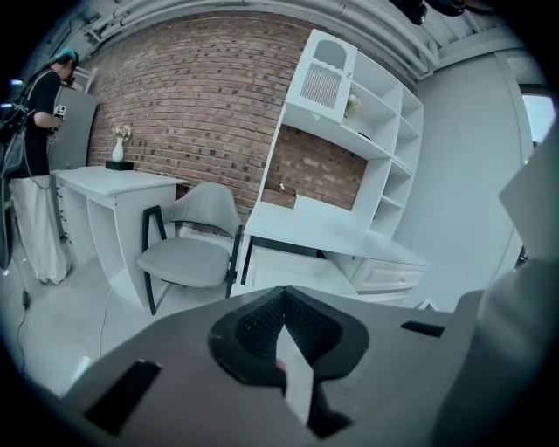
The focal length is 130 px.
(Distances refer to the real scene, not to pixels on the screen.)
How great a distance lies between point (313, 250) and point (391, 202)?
0.661 m

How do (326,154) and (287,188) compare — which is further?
(326,154)

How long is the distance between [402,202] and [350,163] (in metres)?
0.495

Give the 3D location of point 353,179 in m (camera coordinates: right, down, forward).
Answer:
(0.590, -0.355, 0.973)

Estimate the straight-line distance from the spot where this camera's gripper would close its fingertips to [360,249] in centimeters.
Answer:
40.9

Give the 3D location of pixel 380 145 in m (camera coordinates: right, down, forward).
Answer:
(0.692, -0.540, 0.714)

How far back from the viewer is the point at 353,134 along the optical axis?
595 millimetres

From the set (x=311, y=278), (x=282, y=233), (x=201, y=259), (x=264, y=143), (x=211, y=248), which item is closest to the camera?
(x=282, y=233)

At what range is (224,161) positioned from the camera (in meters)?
0.831

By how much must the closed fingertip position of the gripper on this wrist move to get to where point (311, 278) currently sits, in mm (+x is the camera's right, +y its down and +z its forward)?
(114, 173, 390)

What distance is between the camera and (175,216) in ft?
2.195

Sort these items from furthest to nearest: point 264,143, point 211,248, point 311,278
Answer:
point 264,143, point 211,248, point 311,278

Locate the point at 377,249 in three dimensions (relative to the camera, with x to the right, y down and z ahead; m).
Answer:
(0.408, 0.112, 0.479)

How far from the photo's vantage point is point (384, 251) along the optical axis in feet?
1.564

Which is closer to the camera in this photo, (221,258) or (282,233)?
(282,233)

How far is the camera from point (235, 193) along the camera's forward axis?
2.986 ft

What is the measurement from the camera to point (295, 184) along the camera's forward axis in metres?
0.940

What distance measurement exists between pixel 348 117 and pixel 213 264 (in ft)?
3.789

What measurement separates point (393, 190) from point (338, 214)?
0.514m

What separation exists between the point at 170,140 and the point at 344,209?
4.705 feet

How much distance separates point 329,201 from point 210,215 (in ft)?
2.885

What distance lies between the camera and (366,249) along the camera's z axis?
435mm

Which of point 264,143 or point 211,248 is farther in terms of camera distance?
point 264,143

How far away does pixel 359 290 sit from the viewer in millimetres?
438

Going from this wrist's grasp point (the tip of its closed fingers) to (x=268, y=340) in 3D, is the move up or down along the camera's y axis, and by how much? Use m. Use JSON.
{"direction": "down", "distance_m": 0.032}

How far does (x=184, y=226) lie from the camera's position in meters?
0.958

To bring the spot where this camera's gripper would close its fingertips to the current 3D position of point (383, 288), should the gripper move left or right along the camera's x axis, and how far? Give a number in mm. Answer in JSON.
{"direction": "right", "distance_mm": 447}
